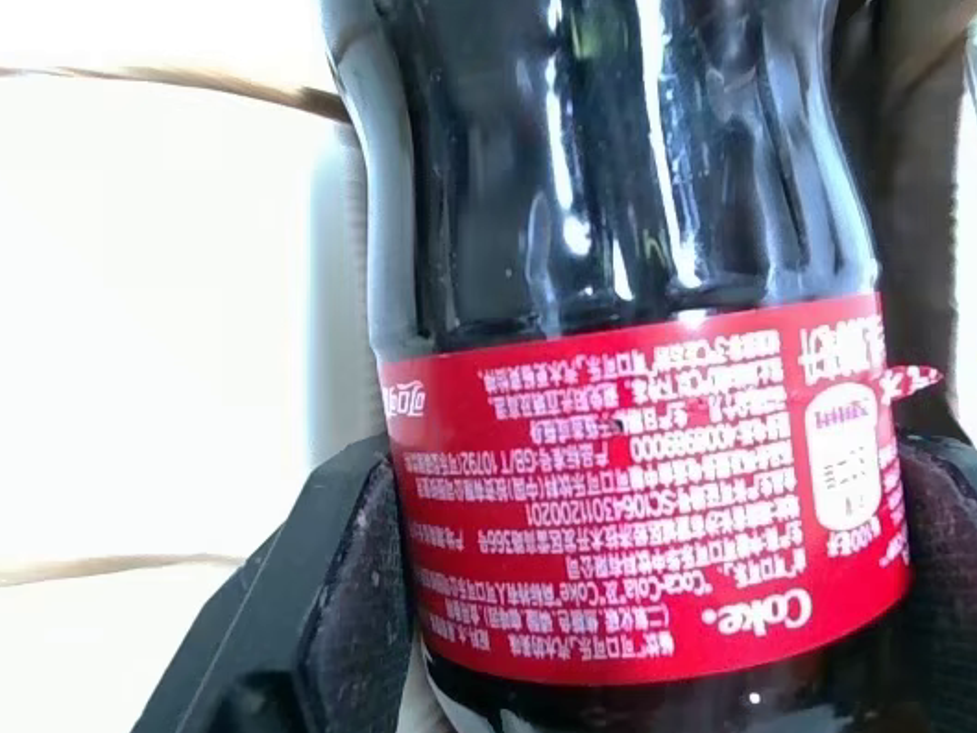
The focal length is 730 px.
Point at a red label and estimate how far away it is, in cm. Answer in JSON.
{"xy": [656, 501], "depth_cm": 6.3}
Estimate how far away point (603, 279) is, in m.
0.07
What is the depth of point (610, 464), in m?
0.06
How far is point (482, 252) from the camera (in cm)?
7.0
